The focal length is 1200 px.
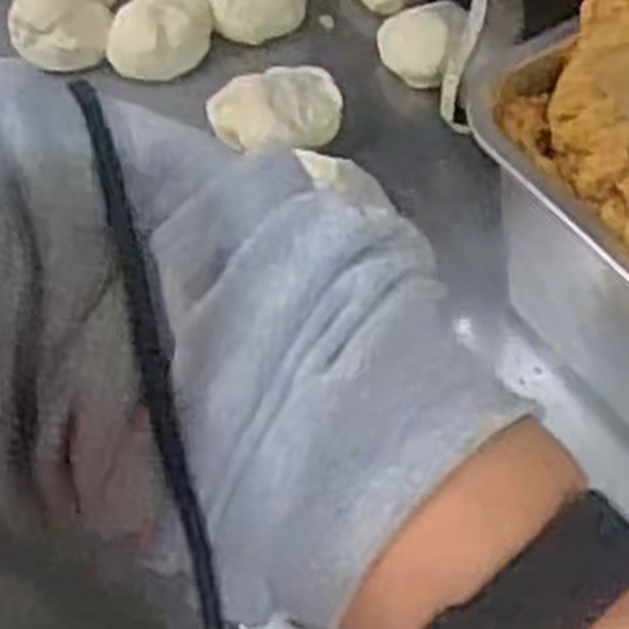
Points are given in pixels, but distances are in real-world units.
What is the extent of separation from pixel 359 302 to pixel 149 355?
50mm

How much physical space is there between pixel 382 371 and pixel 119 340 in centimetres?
6.1

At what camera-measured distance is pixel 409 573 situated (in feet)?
0.88

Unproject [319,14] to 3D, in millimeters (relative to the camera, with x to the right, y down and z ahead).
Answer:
(4, -216, 868)

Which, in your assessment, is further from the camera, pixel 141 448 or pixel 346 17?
pixel 346 17

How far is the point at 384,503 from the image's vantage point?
0.883ft

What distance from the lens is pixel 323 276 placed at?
278 millimetres

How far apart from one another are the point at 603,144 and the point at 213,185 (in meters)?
0.32

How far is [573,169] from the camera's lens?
567mm

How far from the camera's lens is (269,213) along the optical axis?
287 mm

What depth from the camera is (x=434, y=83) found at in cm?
80.5

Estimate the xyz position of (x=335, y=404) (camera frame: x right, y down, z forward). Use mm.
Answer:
(5, 20, 264)

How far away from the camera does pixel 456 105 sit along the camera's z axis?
2.505ft

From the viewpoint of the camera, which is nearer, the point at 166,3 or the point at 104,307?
the point at 104,307

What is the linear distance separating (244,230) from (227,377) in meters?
0.04

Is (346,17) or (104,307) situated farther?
(346,17)

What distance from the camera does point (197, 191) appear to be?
287 millimetres

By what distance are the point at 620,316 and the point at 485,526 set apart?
1.165ft

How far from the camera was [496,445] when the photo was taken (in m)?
0.28

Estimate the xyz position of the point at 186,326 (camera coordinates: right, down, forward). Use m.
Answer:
(-0.028, 0.003, 0.272)
